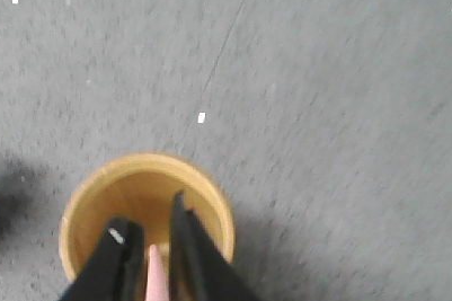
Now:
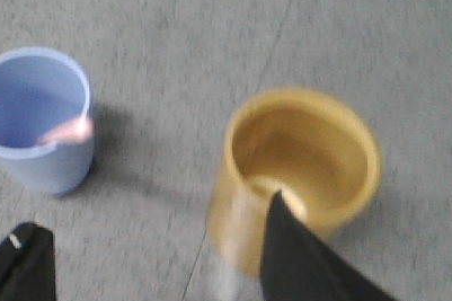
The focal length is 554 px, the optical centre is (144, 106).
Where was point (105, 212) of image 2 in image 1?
[7, 282]
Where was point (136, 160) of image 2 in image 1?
[46, 222]
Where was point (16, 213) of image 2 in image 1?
out of view
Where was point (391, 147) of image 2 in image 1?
[329, 198]
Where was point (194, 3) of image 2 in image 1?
[125, 40]
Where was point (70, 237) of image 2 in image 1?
out of view
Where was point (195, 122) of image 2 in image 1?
hidden
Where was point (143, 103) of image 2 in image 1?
[60, 155]
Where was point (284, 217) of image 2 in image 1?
on the gripper
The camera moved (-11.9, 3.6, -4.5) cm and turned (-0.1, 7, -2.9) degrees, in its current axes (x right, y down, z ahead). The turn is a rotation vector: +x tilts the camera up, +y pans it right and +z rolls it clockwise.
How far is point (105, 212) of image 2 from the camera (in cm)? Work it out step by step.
Same point in image 1: (7, 282)
Lens distortion: small
Without the rotation = (7, 282) rotated by (0.1, -7, 2.9) degrees = (-77, 279)
Shift in x = -77 − 105 = -182 px
Pixels from centre = -77 − 144 = -221 px
Depth = (focal length × move right − pixels from centre × move ahead) ÷ shift = (554 × (-11.9) − (-221) × (-4.5)) ÷ (-182) = (-6592.6 − 994.5) ÷ (-182) = -7587.1 ÷ (-182) = 41.7 cm
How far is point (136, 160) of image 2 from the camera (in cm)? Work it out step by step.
Same point in image 1: (46, 222)
Lens distortion: small
Without the rotation = (46, 222) rotated by (0.1, -7, 2.9) degrees = (-32, 218)
Shift in x = -32 − 136 = -168 px
Pixels from centre = -32 − 144 = -176 px
Depth = (focal length × move right − pixels from centre × move ahead) ÷ shift = (554 × (-11.9) − (-176) × (-4.5)) ÷ (-168) = (-6592.6 − 792) ÷ (-168) = -7384.6 ÷ (-168) = 44.0 cm
